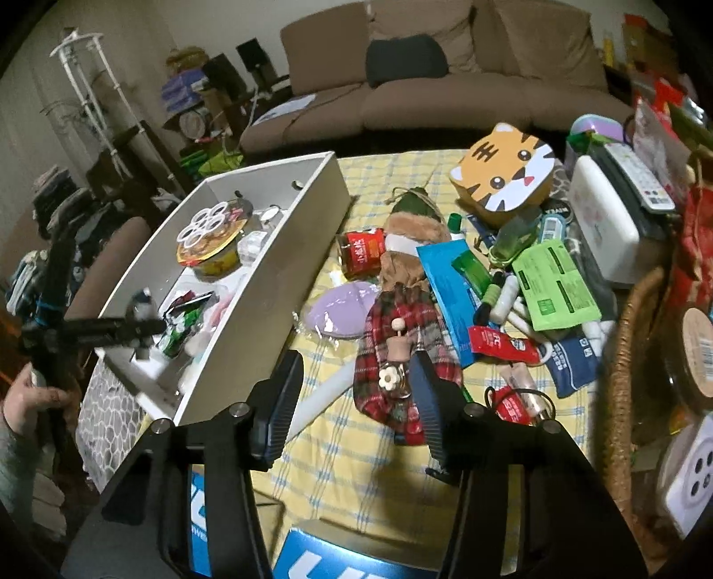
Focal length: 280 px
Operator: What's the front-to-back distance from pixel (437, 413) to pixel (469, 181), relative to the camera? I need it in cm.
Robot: 24.0 centimeters
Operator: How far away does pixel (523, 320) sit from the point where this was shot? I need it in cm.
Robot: 24.0 centimeters
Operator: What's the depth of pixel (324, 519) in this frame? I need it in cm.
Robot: 18.2 centimeters
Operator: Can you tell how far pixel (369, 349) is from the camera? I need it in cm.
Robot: 25.2 centimeters
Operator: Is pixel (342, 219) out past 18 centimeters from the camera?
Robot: Yes
